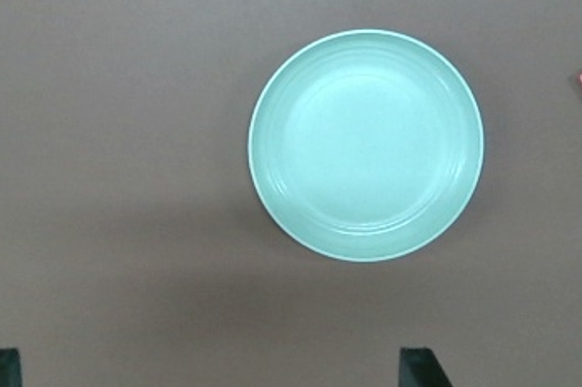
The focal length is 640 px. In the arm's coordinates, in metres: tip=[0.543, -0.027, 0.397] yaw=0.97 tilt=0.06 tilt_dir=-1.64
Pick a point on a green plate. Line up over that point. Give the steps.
Green plate: pixel (366, 145)
Going straight down, the gripper lands at: (264, 140)
Offset right in the picture ≈ 0.088 m
Offset up in the picture ≈ -0.009 m
Picture right, in the arm's axes = (cos(yaw), sin(yaw)) = (cos(0.97), sin(0.97)) = (0.565, 0.825)
Picture up, in the arm's axes = (-sin(yaw), cos(yaw)) = (-0.825, 0.565)
Move = offset right × picture right + offset up × picture up = 0.088 × (0.565, 0.825) + (-0.009) × (-0.825, 0.565) = (0.057, 0.068) m
Target = tip + move = (0.543, -0.027) + (0.057, 0.068) = (0.600, 0.041) m
Length of the move = √(0.057² + 0.068²) = 0.089 m
Already lined up (within 0.02 m)? 0.089 ≥ 0.02, so no
